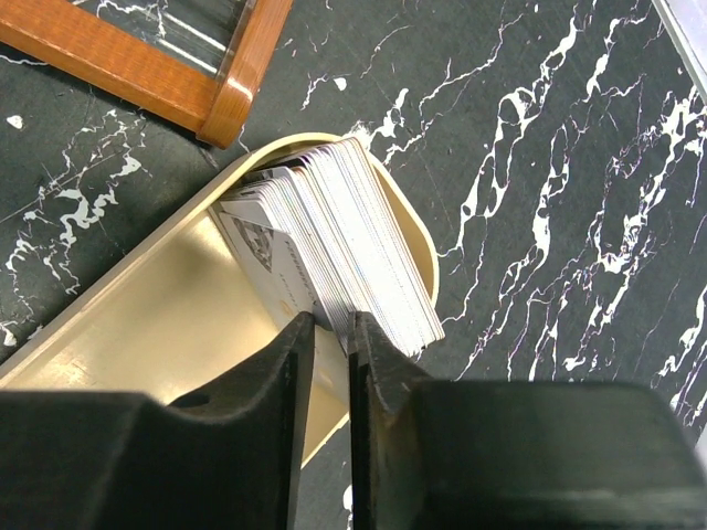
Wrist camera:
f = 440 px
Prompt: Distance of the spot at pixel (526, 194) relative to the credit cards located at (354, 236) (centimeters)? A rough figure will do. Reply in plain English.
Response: 17 cm or so.

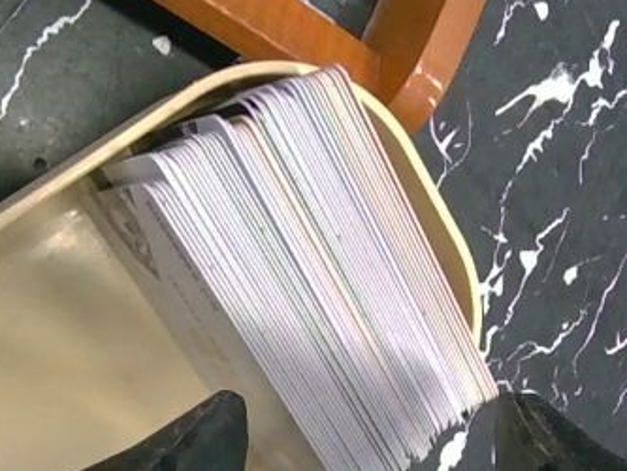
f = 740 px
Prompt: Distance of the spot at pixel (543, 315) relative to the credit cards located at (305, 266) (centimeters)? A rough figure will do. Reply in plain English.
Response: 14 cm or so.

